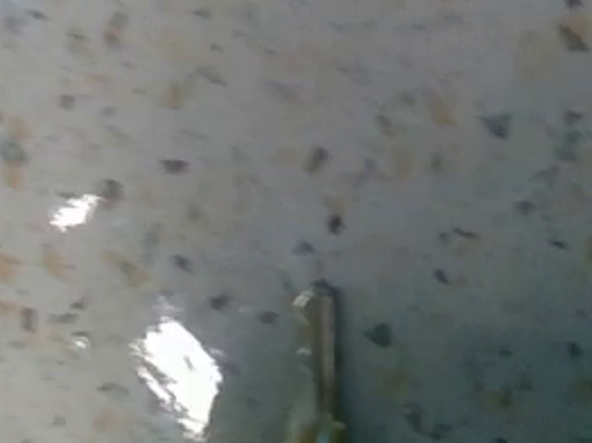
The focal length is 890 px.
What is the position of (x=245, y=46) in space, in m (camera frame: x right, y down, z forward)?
(-0.006, -0.019, 0.098)

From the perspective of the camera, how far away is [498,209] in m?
0.090

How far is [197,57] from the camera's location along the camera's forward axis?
0.100 m

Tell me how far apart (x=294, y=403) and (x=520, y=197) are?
1.33 inches

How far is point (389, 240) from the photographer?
9.5 cm

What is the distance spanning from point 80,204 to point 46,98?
13mm

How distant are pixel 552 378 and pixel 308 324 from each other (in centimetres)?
2.7

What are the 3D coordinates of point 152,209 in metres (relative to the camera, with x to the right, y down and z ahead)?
(-0.017, -0.001, 0.103)

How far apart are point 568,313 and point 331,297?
25 millimetres

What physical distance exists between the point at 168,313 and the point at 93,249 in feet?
0.039

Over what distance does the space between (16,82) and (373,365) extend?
2.15 inches

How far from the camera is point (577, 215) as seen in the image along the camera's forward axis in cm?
8.8

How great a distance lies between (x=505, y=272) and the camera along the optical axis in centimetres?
9.1

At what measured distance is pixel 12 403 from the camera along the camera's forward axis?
0.368ft

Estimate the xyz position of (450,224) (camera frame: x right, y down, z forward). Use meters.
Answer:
(0.016, 0.000, 0.092)

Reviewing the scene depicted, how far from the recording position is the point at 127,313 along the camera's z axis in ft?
0.347

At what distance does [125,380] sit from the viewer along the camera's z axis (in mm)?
106

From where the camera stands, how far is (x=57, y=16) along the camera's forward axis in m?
0.105
